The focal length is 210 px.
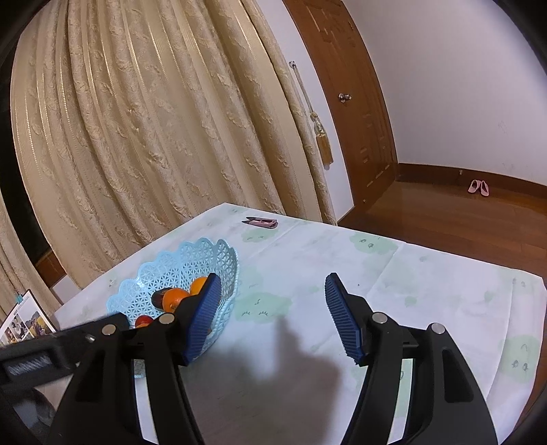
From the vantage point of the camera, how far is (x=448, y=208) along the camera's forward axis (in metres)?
1.285

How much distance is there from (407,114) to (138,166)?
2.258m

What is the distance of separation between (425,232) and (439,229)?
130mm

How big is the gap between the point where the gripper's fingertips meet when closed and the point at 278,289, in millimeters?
110

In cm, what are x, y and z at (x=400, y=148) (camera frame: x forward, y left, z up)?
(184.2, -138.4, 82.0)

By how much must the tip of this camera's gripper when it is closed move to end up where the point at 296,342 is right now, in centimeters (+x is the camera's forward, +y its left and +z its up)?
(3.4, -2.1, -6.7)

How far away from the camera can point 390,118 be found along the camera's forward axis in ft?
5.727

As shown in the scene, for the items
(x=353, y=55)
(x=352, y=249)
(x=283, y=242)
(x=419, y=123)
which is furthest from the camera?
(x=419, y=123)

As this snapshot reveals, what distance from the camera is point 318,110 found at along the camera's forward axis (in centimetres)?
114.7

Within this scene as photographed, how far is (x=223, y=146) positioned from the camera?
2.463ft

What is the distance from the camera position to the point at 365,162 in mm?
1552

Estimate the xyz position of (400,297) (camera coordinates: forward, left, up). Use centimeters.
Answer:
(16.0, -11.9, -6.7)

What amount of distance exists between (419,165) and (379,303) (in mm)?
2269

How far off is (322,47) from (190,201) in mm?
1424

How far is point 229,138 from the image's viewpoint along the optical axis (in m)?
0.780

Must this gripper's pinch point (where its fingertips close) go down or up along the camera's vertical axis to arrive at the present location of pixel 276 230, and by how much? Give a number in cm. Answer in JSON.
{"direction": "up", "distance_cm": 2.7}

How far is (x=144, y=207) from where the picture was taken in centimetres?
68.2

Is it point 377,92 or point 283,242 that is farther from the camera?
point 377,92

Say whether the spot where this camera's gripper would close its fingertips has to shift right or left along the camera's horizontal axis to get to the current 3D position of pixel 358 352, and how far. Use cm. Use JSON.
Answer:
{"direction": "right", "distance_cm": 3.2}

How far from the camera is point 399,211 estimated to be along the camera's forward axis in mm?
1521

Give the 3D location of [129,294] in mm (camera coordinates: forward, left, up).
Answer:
(249, 212, -104)

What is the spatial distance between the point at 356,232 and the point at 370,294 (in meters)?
0.111

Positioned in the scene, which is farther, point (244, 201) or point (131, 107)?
point (244, 201)

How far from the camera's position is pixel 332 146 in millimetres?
1267

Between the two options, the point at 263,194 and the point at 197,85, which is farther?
the point at 263,194

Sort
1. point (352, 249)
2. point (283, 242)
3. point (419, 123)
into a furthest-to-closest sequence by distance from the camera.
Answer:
point (419, 123), point (283, 242), point (352, 249)

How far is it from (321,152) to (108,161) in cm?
107.8
